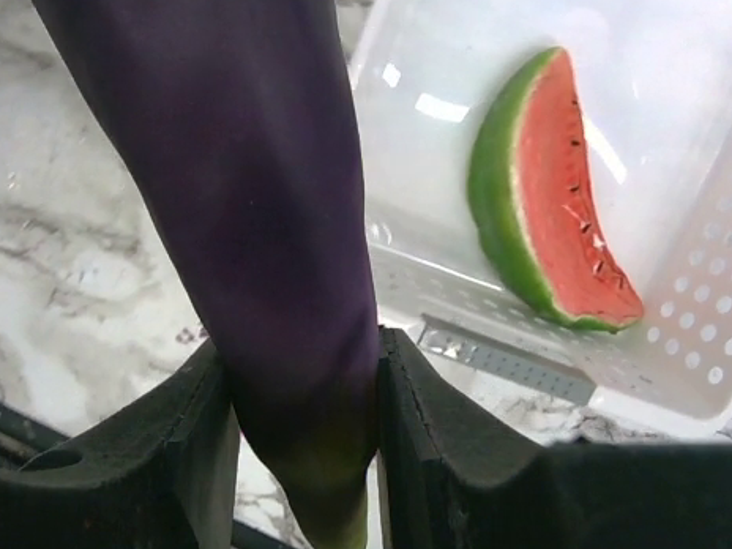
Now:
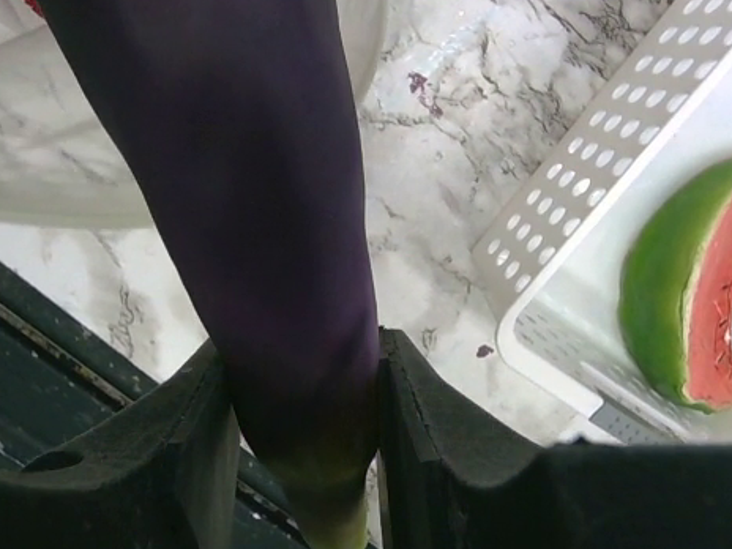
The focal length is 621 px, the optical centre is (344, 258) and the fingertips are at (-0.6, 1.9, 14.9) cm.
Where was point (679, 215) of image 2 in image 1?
[495, 122]
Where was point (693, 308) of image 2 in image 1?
[527, 214]
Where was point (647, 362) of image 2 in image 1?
[516, 287]
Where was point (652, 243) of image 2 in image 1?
[478, 161]
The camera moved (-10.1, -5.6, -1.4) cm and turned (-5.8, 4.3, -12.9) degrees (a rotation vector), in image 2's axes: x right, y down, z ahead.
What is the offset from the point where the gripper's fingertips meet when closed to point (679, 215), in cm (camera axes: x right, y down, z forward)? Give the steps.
In image 1: (495, 122)
Lens distortion: small
With the camera's turn undone = (495, 122) rotated by (5.8, -4.3, 12.9) degrees = (484, 91)
Shift in x = 484 - 679 = -195 px
Pixels from centre = 484 - 344 = 140 px
Depth = (focal length · move right - pixels from centre · move ahead) / shift = (621 · (-10.1) - 140 · (-1.4)) / (-195) = (-6272.1 - (-196)) / (-195) = -6076.1 / (-195) = 31.2 cm
Right of the camera ≈ 17.1 cm
Down from the camera ≈ -2.2 cm
From the fingertips = (right, down, depth) - fingertips = (17.1, -2.2, 31.2) - (-0.6, 1.9, 14.9) = (17.7, -4.1, 16.3) cm
Between the fingers? no
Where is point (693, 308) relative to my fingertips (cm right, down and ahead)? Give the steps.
In image 1: (527, 214)
Lens distortion: small
With the camera's turn undone = (527, 214) rotated by (5.8, -4.3, 12.9) degrees = (491, 189)
Shift in x = 491 - 693 = -202 px
Pixels from centre = 491 - 344 = 147 px
Depth = (focal length · move right - pixels from centre · move ahead) / shift = (621 · (-10.1) - 147 · (-1.4)) / (-202) = (-6272.1 - (-205.8)) / (-202) = -6066.3 / (-202) = 30.0 cm
Right of the camera ≈ 17.1 cm
Down from the camera ≈ 2.4 cm
From the fingertips = (right, down, depth) - fingertips = (17.1, 2.4, 30.0) - (-0.6, 1.9, 14.9) = (17.7, 0.5, 15.1) cm
Between the fingers? no
